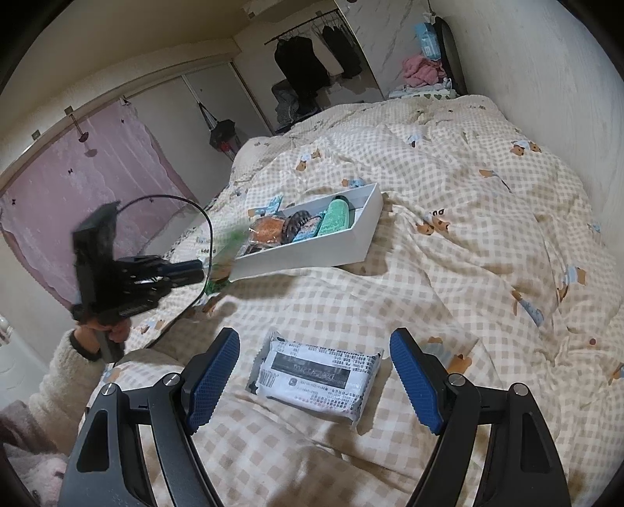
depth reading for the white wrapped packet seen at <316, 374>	15 cm.
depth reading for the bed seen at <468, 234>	25 cm.
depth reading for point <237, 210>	68 cm.
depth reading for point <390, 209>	37 cm.
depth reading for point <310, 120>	119 cm.
